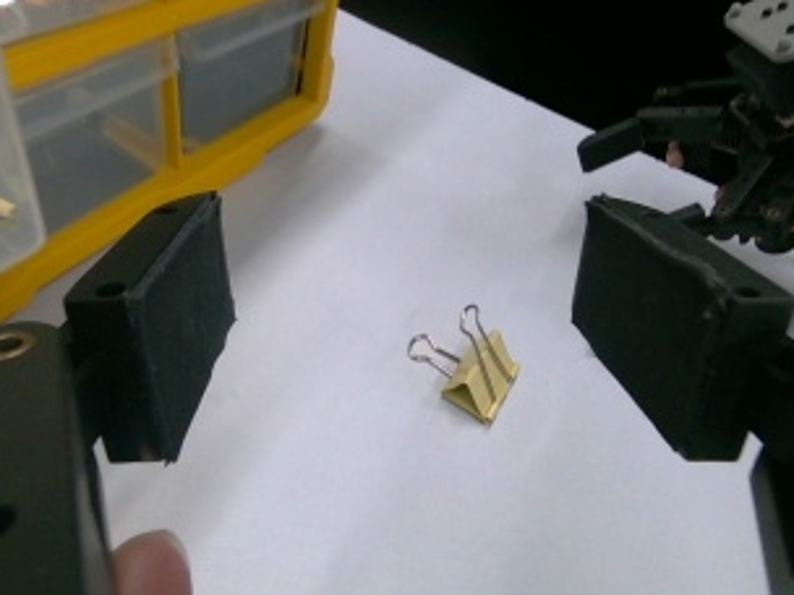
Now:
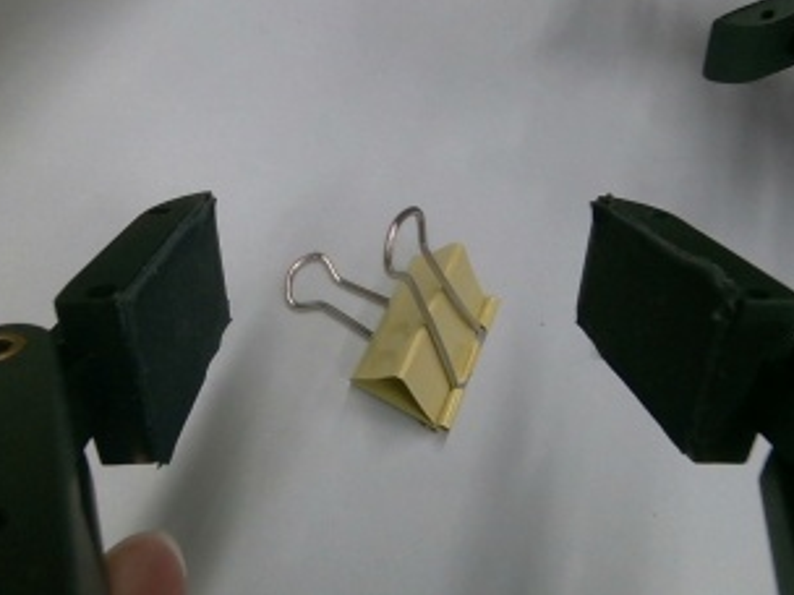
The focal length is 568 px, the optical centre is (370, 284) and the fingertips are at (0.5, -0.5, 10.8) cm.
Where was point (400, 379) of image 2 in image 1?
[466, 384]
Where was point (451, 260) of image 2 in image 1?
[493, 336]
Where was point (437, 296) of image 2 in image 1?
[486, 351]
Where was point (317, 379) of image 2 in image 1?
[423, 394]
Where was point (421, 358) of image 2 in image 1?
[477, 379]
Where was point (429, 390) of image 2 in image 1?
[481, 397]
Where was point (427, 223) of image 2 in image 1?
[480, 314]
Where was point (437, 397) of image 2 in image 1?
[485, 403]
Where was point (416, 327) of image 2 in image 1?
[474, 363]
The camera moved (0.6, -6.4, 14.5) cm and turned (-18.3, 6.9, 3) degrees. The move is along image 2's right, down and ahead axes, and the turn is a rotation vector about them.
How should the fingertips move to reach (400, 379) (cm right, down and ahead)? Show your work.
Match in image 1: (466, 384)
Lens distortion: small
With the camera's turn undone = (466, 384) rotated by (18.3, -6.9, -3) degrees = (396, 197)
Shift in y = 197 - 379 = -182 px
Pixels from centre = 197 - 284 = -87 px
Depth = (focal length * move down - pixels from centre * move ahead) / shift = (568 * (-6.4) - (-87) * 14.5) / (-182) = (-3635.2 - (-1261.5)) / (-182) = -2373.7 / (-182) = 13.0 cm
Right of the camera = (x - centre x) * depth / focal length = (400 - 370) * 13.0 / 568 = 0.7 cm
Down from the camera = (y - centre y) * depth / focal length = (379 - 284) * 13.0 / 568 = 2.2 cm
From the fingertips = (right, down, depth) - fingertips = (0.7, 2.2, 13.0) - (0.5, -0.5, 10.8) = (0.2, 2.7, 2.2) cm
If I closed now, would that point be between the fingertips? no
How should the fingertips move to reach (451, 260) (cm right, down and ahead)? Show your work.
Match in image 1: (493, 336)
Lens distortion: small
With the camera's turn undone = (493, 336) rotated by (18.3, -6.9, -3) degrees = (422, 148)
Shift in y = 148 - 260 = -112 px
Pixels from centre = 148 - 284 = -136 px
Depth = (focal length * move down - pixels from centre * move ahead) / shift = (568 * (-6.4) - (-136) * 14.5) / (-112) = (-3635.2 - (-1972)) / (-112) = -1663.2 / (-112) = 14.8 cm
Right of the camera = (x - centre x) * depth / focal length = (451 - 370) * 14.8 / 568 = 2.1 cm
Down from the camera = (y - centre y) * depth / focal length = (260 - 284) * 14.8 / 568 = -0.6 cm
From the fingertips = (right, down, depth) - fingertips = (2.1, -0.6, 14.8) - (0.5, -0.5, 10.8) = (1.6, -0.1, 4.0) cm
If I closed now, would that point be between the fingertips? no
